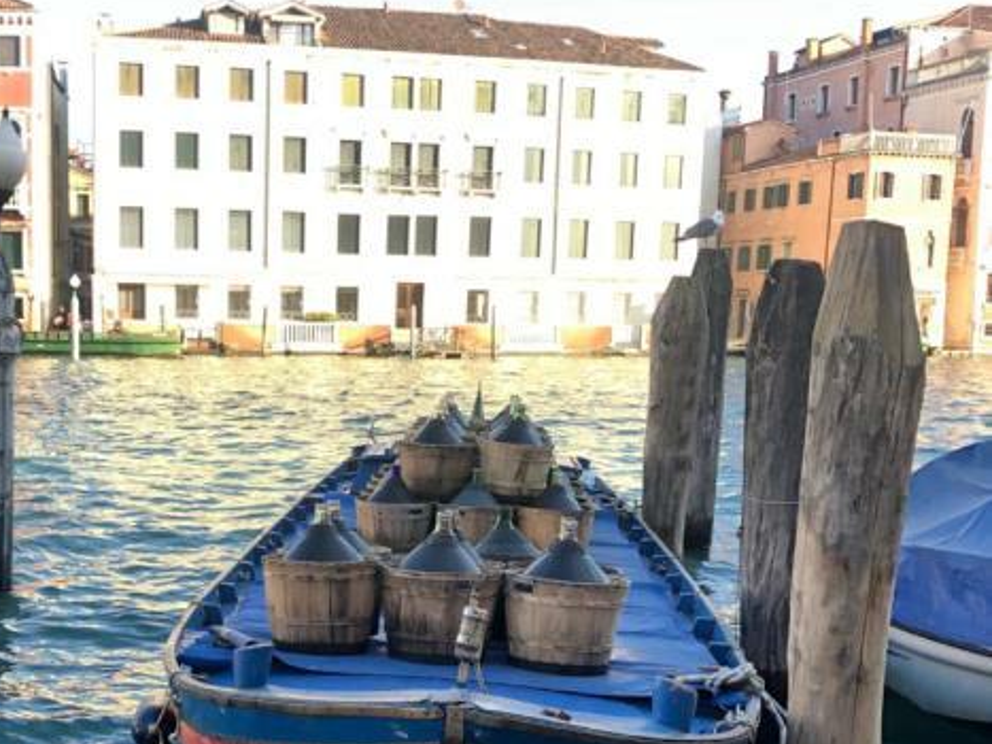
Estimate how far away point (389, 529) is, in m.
7.00
